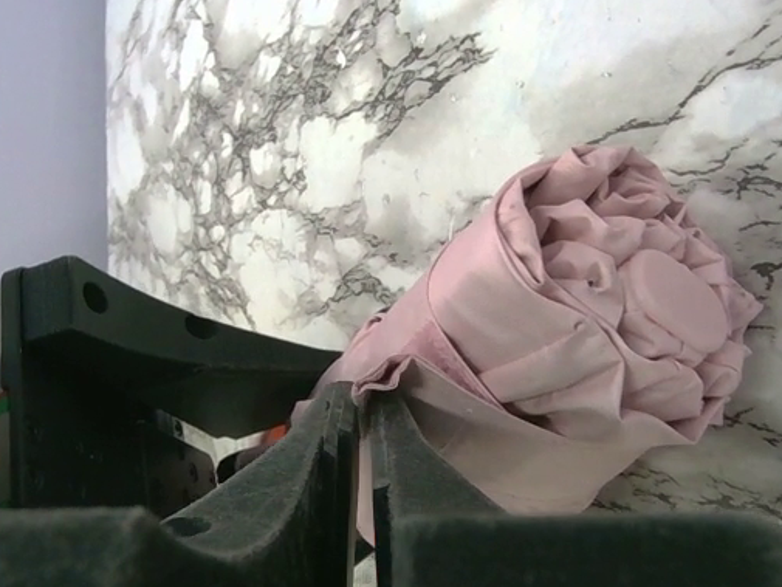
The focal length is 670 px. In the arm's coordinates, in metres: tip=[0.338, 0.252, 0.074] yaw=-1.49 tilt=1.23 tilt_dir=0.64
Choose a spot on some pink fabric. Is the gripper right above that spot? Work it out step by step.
Pink fabric: pixel (561, 352)
Where the gripper would land: (557, 388)
Gap right in the image ≈ 0.044 m
Gap up in the image ≈ 0.009 m
Image right, in the arm's axes = (cos(yaw), sin(yaw)) = (cos(-1.49), sin(-1.49)) = (0.081, -0.997)
Image up, in the arm's axes = (-sin(yaw), cos(yaw)) = (0.997, 0.081)
Move = gap right * image right + gap up * image up = 0.044 * (0.081, -0.997) + 0.009 * (0.997, 0.081) = (0.013, -0.043) m
Goal = tip + move = (0.338, 0.252) + (0.013, -0.043) = (0.351, 0.209) m
Length of the move = sqrt(0.013^2 + (-0.043)^2) = 0.045 m
Lined up (within 0.02 m)? 0.045 >= 0.02, so no
